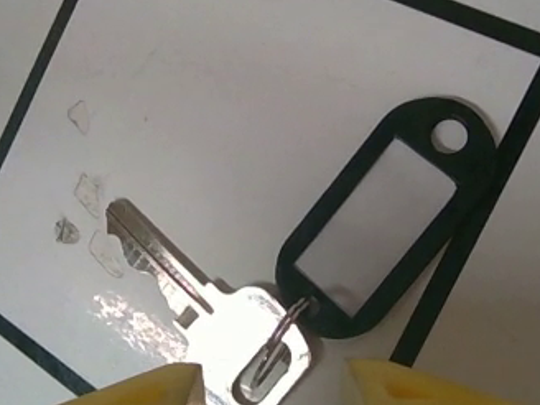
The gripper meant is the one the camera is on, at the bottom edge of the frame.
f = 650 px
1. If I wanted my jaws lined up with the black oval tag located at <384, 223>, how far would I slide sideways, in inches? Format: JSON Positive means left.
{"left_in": -0.8}
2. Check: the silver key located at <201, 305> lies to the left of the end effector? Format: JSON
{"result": true}
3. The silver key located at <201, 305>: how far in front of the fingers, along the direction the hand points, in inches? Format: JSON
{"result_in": 1.3}
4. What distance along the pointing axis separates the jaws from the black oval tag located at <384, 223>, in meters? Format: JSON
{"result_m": 0.032}
